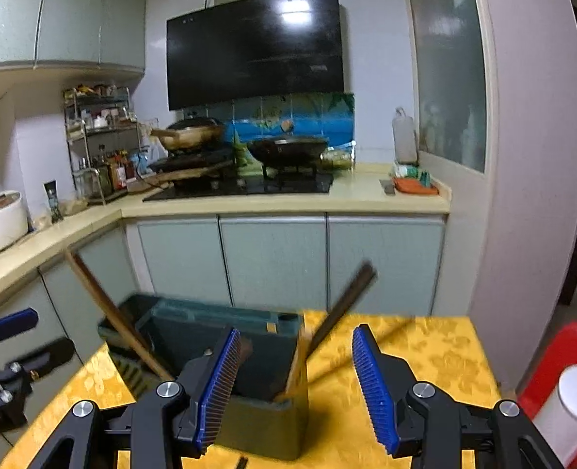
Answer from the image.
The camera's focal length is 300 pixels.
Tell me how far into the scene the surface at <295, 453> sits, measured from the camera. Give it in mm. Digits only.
251
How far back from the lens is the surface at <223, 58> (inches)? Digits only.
46.7
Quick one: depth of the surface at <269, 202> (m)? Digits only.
0.942
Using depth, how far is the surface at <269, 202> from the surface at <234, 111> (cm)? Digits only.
72.4
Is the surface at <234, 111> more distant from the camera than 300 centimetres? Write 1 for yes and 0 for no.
0
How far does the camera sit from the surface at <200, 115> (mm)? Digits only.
1432
